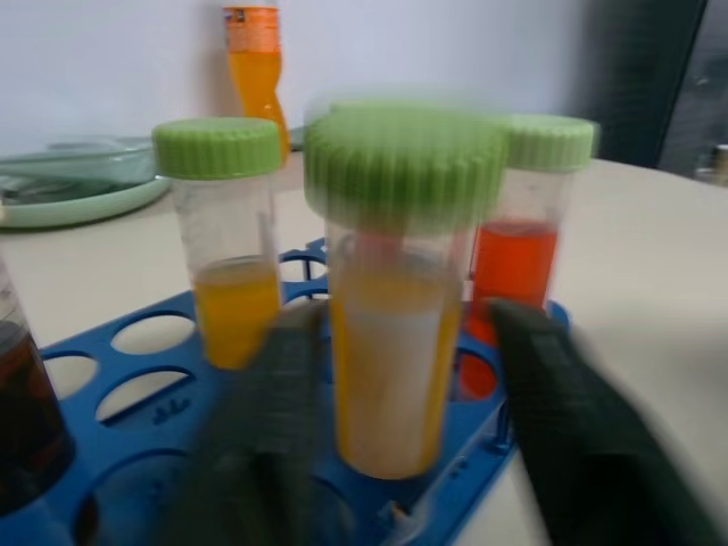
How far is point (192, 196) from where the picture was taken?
0.123 metres

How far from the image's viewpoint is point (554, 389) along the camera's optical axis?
2.90 inches

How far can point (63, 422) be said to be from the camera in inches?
4.35

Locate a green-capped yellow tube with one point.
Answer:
[393, 296]

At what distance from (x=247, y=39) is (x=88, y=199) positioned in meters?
0.254

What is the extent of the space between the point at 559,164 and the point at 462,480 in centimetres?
10.7

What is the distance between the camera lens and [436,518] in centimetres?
14.0

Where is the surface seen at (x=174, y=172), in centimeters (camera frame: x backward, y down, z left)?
(-12.0, -2.8, 5.1)

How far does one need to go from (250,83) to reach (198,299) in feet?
1.491

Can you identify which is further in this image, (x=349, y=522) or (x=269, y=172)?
(x=269, y=172)

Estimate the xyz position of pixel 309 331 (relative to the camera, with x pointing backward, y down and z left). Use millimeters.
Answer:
(-94, 12, 11)

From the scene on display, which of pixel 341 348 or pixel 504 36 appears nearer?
pixel 341 348

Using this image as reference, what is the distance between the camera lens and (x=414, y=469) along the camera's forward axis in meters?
0.108

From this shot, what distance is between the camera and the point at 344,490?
0.104m

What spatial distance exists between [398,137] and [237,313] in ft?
0.290

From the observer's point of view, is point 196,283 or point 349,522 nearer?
point 349,522

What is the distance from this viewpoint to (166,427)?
12.1cm

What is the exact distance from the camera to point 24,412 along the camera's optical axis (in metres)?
0.098
